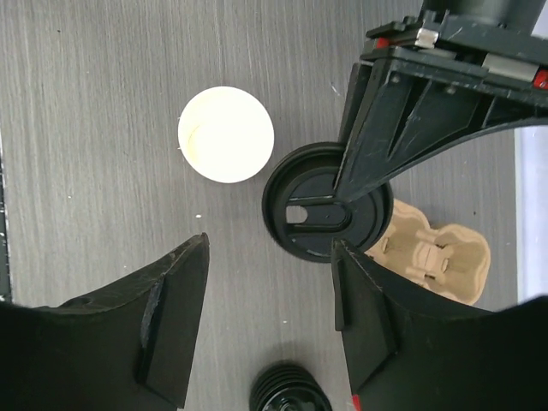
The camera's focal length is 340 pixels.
Which way, left or right in the camera view, would the pulp cup carrier located at (x=428, y=252) need to slide to close the horizontal gap with the lid located at (x=325, y=210)? Format: JSON Answer: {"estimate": "left"}
Using a heat-style depth colormap where near is light and far is dark, would the lid located at (x=325, y=210) or the pulp cup carrier located at (x=428, y=252) be the lighter patch? Answer the pulp cup carrier located at (x=428, y=252) or the lid located at (x=325, y=210). Format: JSON Answer: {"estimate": "the lid"}
Picture this frame reflected across its vertical center line. On which side of the pulp cup carrier located at (x=428, y=252), left or right, does the lid located at (x=325, y=210) land? Format: JSON Answer: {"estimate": "right"}
